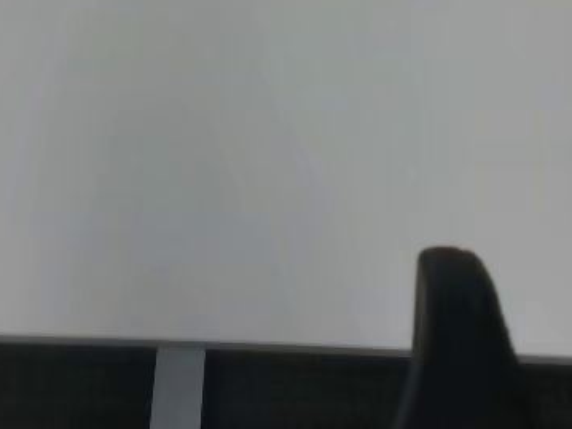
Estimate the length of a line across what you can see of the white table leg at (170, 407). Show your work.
Real span ≈ 6.5 cm
Edge pixels: (152, 406), (201, 409)
Span in pixels = √((201 - 152)² + (409 - 406)²) = 49 px
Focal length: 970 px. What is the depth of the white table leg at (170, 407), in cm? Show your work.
Distance from the camera = focal length · real span / span in pixels = 970 · 6.5 / 49 = 128.7 cm
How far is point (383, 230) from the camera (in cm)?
50.6
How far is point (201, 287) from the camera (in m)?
0.493
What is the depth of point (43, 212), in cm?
51.2
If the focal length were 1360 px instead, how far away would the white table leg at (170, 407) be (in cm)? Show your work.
Distance from the camera = focal length · real span / span in pixels = 1360 · 6.5 / 49 = 180.4 cm
